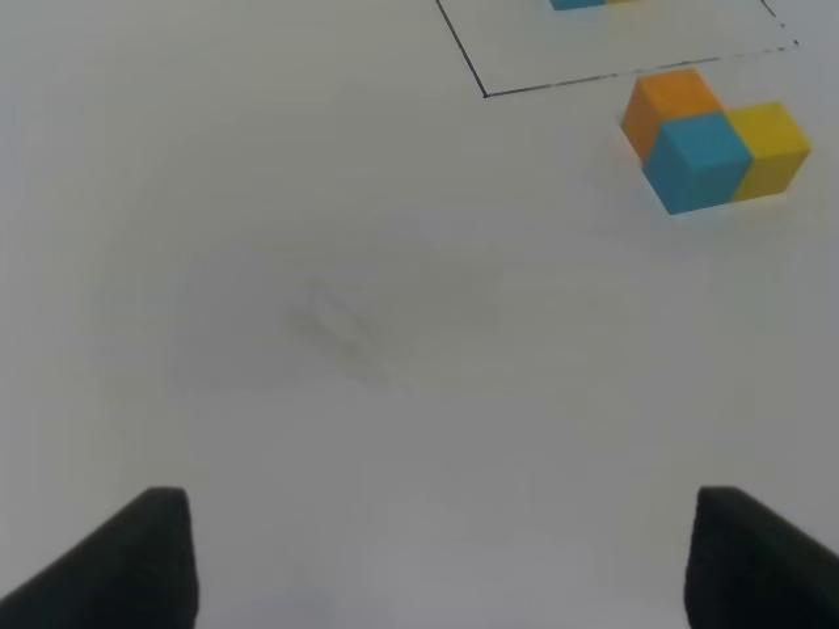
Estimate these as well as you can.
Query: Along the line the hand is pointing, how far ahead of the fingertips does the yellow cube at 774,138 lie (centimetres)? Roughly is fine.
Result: 36
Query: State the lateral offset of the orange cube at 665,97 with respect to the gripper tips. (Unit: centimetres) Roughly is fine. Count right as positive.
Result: 14
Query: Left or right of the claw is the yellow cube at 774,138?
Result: right
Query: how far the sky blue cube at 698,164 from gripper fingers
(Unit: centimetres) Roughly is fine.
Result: 37
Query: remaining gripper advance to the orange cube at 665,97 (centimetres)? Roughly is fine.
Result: 38
